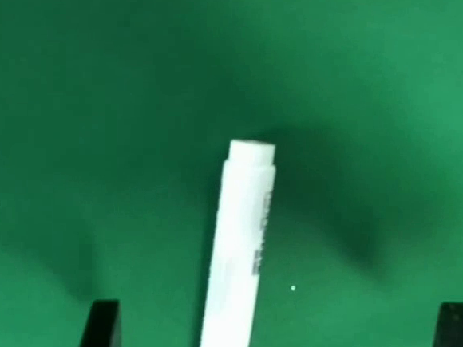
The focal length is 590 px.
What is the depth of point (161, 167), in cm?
17.7
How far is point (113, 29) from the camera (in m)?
0.16
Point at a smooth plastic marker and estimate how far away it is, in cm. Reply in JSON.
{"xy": [248, 171], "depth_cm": 16.8}
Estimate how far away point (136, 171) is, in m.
0.18
